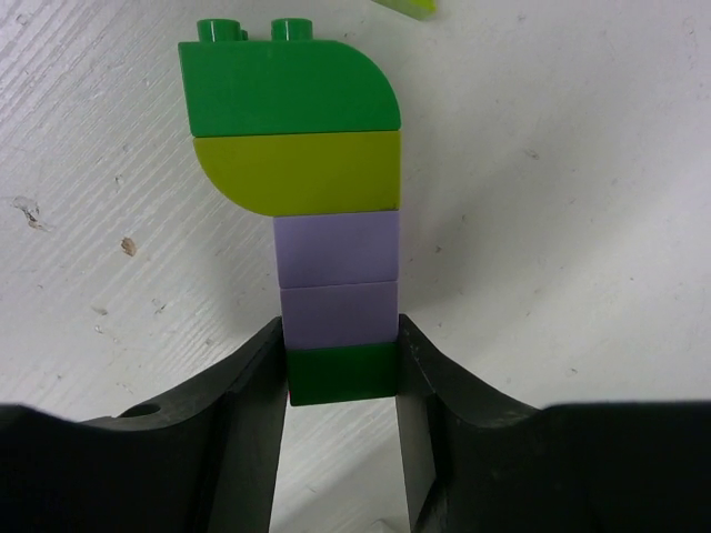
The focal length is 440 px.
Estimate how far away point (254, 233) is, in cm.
13.9
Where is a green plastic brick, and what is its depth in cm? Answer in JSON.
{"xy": [353, 372], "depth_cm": 12.7}
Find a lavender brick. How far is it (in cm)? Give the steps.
Location: (344, 249)
Edge pixels: (276, 253), (397, 246)
Apparent size = √((397 - 276)² + (253 - 246)²) = 121 px
Real size ≈ 3.2 cm
Distance = focal length × real size / apparent size = 440 × 3.2 / 121 = 11.6 cm
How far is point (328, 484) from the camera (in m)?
0.184
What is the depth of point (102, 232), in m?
0.131
